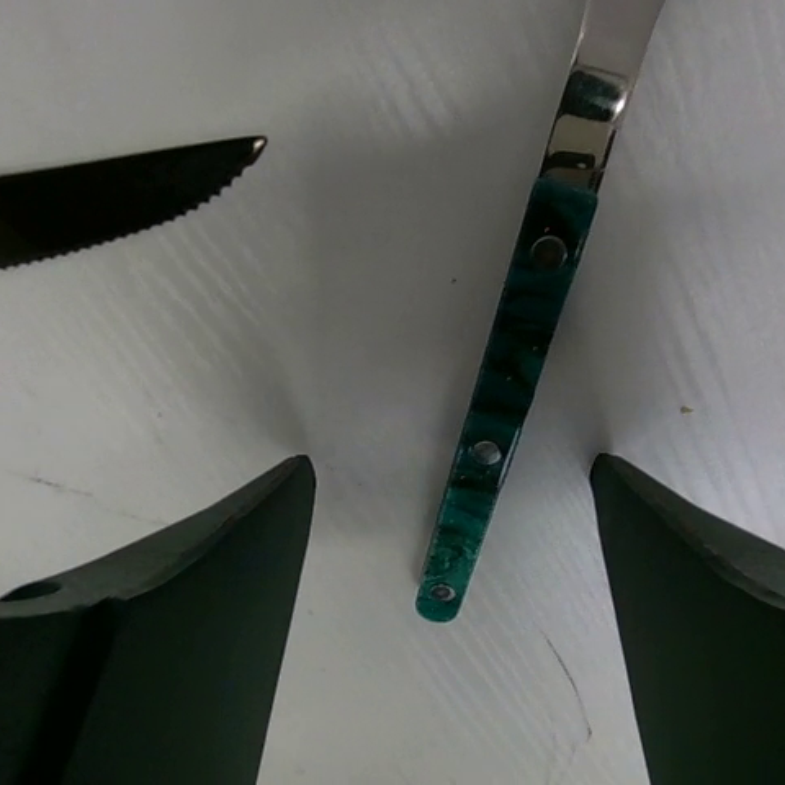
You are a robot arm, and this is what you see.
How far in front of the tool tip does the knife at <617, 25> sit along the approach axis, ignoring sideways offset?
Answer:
0.036 meters
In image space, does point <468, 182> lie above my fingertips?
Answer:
Yes
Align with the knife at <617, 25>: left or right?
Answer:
Right
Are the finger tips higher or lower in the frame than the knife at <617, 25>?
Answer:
Lower
